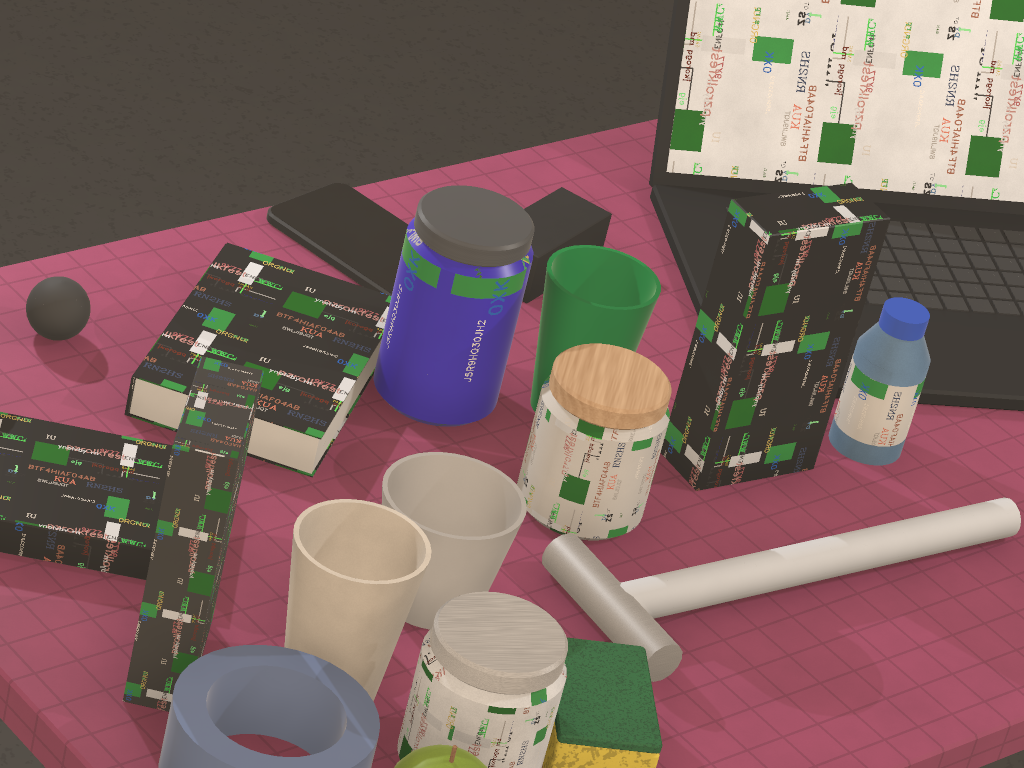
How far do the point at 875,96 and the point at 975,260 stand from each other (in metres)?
0.14

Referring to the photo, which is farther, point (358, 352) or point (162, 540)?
point (358, 352)

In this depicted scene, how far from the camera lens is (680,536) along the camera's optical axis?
2.31m

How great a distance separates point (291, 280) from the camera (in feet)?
7.87

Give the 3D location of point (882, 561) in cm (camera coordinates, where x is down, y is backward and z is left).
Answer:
(10.9, -230.7, -22.7)

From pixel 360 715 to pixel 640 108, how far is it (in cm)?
249.0

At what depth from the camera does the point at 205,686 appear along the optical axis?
6.590 feet

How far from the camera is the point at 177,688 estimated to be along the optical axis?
6.569ft

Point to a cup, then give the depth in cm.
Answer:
(455,523), 220.6 cm

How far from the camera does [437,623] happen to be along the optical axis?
6.629ft

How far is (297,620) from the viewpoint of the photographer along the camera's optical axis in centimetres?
206.3

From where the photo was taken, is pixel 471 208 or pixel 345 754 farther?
pixel 471 208

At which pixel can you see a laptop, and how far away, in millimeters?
(877, 129), 2668 millimeters

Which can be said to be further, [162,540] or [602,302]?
[602,302]

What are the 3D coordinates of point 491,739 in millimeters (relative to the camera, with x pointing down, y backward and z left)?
(190, -2015, 11)

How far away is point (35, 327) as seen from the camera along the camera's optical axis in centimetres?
232.4

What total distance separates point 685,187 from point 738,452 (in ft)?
1.13

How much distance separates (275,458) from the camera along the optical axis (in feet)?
7.47

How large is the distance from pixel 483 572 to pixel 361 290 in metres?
0.32
